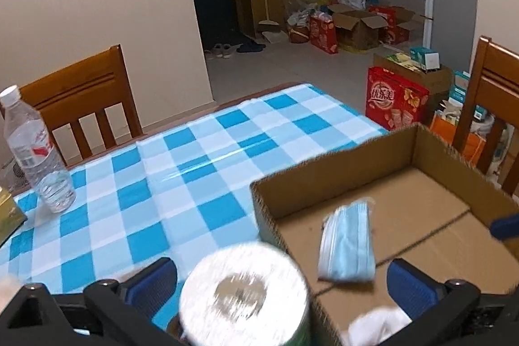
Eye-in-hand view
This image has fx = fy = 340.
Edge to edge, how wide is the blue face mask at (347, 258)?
5.1 centimetres

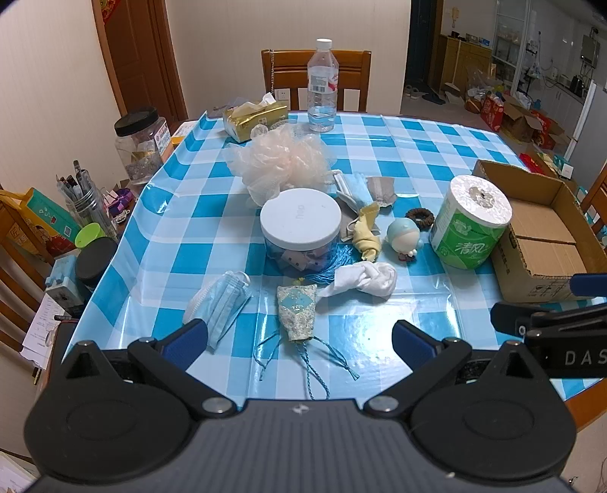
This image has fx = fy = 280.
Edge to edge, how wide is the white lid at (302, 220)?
9.6 centimetres

